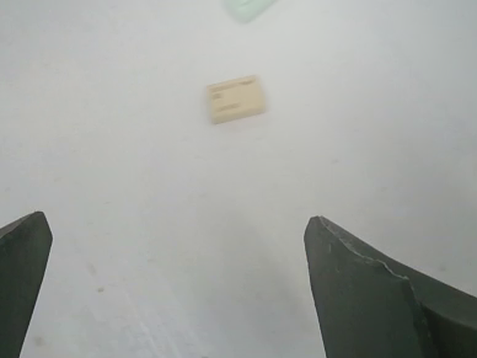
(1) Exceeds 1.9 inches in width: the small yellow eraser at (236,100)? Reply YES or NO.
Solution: NO
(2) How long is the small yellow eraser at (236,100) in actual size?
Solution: 1.4 inches
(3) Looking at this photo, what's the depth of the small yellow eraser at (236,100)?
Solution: 11.3 inches
